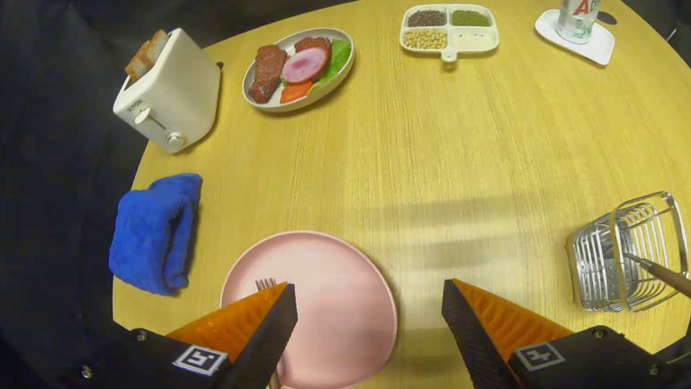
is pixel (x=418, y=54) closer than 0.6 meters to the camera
yes

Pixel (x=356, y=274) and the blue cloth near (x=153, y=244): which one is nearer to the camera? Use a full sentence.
Depth-wise, of pixel (x=356, y=274) and the blue cloth near (x=153, y=244), the nearer is pixel (x=356, y=274).

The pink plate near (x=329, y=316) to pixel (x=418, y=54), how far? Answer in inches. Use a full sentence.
The real-world distance between the pink plate near (x=329, y=316) and pixel (x=418, y=54) is approximately 16.9 inches.

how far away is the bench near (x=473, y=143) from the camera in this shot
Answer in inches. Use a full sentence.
The bench near (x=473, y=143) appears at a camera distance of 12.0 inches.

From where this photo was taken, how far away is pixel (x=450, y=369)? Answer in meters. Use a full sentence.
From the viewpoint of this photo, pixel (x=450, y=369) is 0.216 meters away.

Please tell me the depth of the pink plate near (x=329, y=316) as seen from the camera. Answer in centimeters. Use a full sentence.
In this image, the depth of the pink plate near (x=329, y=316) is roughly 27.1 centimeters.

